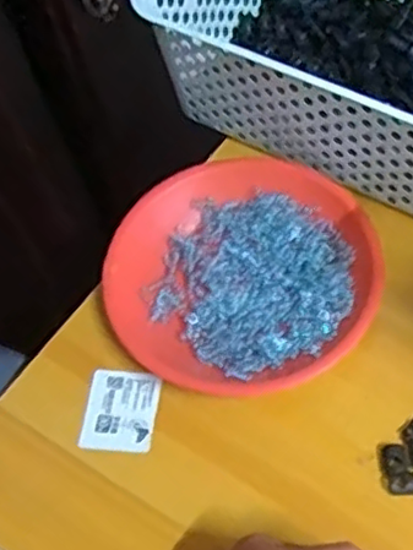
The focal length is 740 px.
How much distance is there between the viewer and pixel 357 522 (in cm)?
45.8

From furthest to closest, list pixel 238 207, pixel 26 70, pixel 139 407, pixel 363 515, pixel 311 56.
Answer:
pixel 26 70
pixel 311 56
pixel 238 207
pixel 139 407
pixel 363 515

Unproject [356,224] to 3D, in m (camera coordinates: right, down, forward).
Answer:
(0.110, -0.036, 0.544)

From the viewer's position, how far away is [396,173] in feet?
1.744

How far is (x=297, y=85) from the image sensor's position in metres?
0.521

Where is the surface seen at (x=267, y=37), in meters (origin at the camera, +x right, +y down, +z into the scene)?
(0.056, -0.205, 0.678)

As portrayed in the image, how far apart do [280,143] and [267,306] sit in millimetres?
143

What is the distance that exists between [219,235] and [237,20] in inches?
8.69

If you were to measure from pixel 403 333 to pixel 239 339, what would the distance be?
126 mm

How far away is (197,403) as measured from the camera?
1.661 ft

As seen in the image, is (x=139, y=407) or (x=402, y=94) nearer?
(x=139, y=407)

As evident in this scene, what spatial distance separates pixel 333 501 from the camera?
0.463 meters

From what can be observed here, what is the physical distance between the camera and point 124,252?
554mm

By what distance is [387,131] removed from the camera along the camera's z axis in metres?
0.505

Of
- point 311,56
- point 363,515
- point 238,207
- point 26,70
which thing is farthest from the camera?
point 26,70

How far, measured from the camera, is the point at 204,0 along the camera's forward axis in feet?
2.102

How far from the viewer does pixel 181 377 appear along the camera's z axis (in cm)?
51.8

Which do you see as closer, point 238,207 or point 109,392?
point 109,392

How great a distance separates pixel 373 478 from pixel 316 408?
0.061m

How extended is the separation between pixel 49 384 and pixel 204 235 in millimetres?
158

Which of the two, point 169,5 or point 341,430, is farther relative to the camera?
point 169,5

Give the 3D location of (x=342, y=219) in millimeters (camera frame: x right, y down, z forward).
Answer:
(103, -40, 558)

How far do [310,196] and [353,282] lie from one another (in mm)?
87
